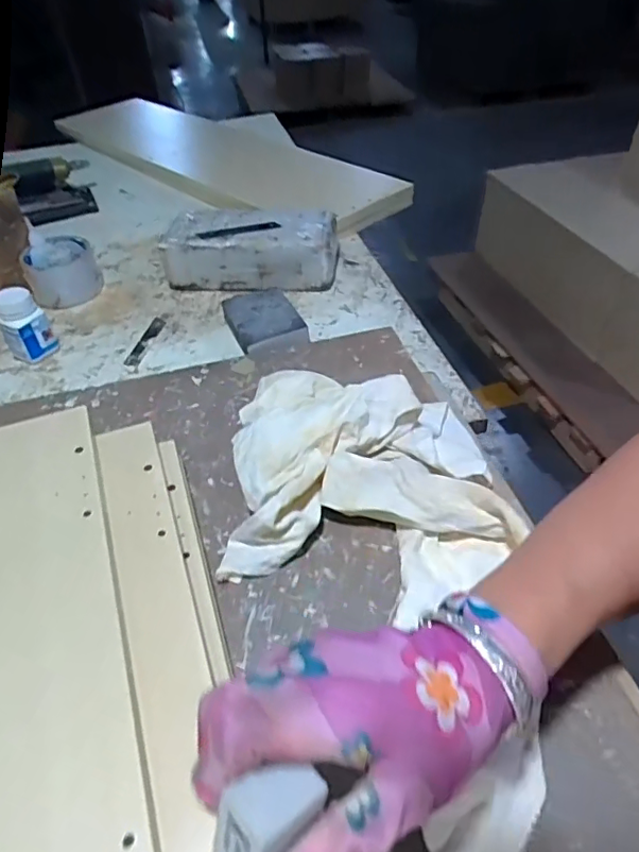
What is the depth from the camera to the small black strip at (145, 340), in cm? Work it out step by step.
Edges: (161, 317), (128, 367)
Actual size across the line of sight ≈ 6.8 cm
Size in the image = √((161 − 128)² + (367 − 317)²) = 60 px
Focal length ≈ 590 px
Depth = focal length × actual size ÷ size in the image = 590 × 6.8 ÷ 60 = 66.9 cm
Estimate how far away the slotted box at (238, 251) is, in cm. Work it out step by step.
Edges: (160, 251), (339, 251)
Actual size across the line of sight ≈ 22.5 cm
Size in the image = 339 − 160 = 179 px
Depth = focal length × actual size ÷ size in the image = 590 × 22.5 ÷ 179 = 74.2 cm
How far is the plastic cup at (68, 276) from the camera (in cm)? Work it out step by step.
Edges: (23, 272), (101, 272)
Actual size across the line of sight ≈ 9.7 cm
Size in the image = 101 − 23 = 78 px
Depth = focal length × actual size ÷ size in the image = 590 × 9.7 ÷ 78 = 73.4 cm
